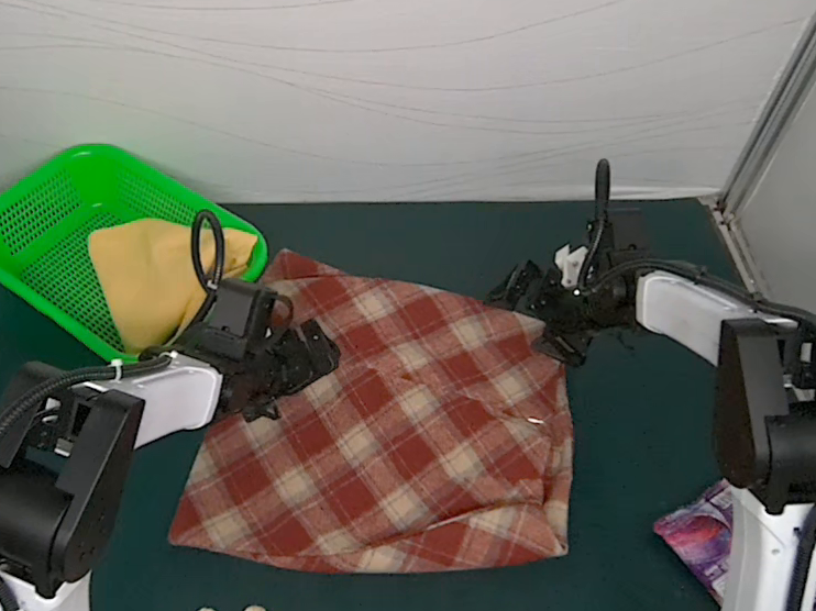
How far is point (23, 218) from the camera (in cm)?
114.3
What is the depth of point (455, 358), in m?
1.048
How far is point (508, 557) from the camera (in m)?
0.857
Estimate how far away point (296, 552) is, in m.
0.877
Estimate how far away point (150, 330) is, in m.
1.012
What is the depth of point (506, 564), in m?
0.857
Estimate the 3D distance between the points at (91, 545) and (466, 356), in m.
0.627
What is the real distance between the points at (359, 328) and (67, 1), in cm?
55.6
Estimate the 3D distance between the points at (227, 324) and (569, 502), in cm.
44.0
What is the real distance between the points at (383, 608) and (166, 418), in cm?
36.6
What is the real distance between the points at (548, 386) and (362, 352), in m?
0.241
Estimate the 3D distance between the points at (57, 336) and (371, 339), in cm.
39.6
